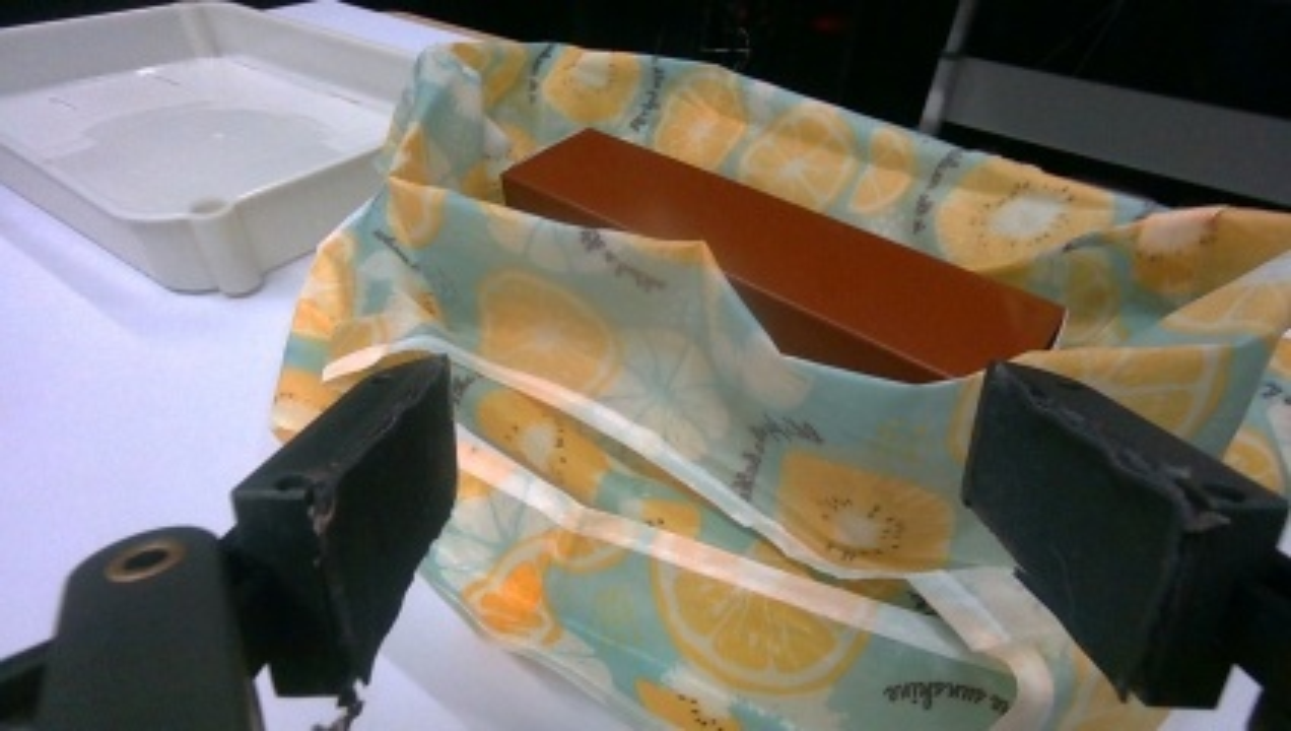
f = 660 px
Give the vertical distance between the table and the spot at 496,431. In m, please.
It's 0.018 m up.
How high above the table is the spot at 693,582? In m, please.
It's 0.017 m up.
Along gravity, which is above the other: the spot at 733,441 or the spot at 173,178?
The spot at 733,441 is higher.
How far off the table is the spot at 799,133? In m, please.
Its height is 0.065 m.
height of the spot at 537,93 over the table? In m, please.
It's 0.056 m up.
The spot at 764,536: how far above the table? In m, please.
Its height is 0.020 m.
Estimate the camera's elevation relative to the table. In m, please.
The camera is at 0.160 m.
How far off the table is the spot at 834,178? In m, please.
It's 0.058 m up.
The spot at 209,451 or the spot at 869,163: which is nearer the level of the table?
It's the spot at 209,451.
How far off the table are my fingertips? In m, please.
The tips are 0.083 m up.
